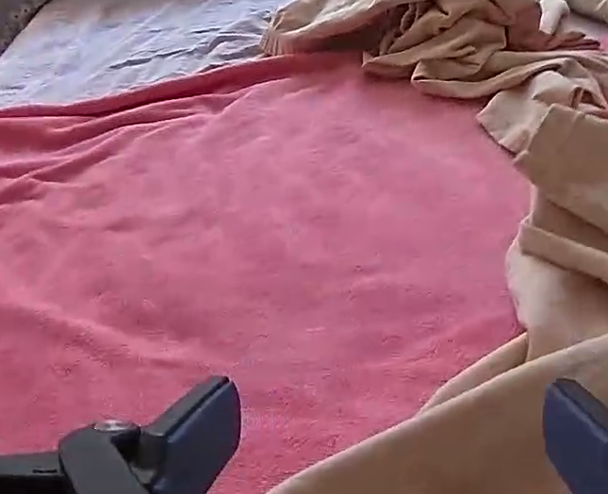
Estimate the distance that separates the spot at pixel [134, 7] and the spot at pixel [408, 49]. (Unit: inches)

I'd say 20 in.

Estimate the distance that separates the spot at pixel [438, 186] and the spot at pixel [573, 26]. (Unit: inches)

I'd say 12 in.

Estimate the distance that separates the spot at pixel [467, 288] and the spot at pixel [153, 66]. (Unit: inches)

I'd say 19 in.

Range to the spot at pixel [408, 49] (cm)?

About 57 cm.

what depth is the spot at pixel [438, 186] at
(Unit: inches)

I'd estimate 16 in.

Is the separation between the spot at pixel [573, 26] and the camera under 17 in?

no

